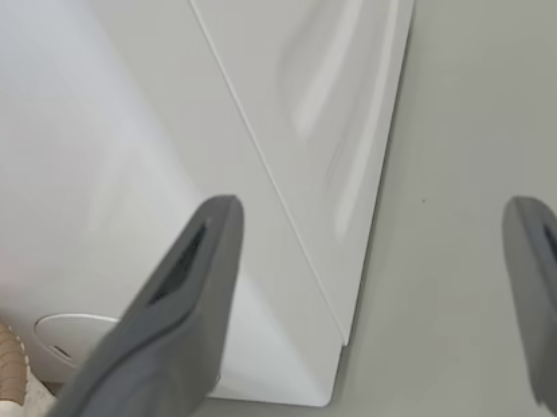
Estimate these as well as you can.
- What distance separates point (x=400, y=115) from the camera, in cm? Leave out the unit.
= 56.1
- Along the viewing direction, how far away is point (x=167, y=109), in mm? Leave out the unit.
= 226
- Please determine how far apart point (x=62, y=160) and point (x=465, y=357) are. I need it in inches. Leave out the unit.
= 11.0
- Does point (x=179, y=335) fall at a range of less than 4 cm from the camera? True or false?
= false
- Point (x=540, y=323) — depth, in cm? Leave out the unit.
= 8.4
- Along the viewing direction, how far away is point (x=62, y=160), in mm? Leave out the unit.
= 243
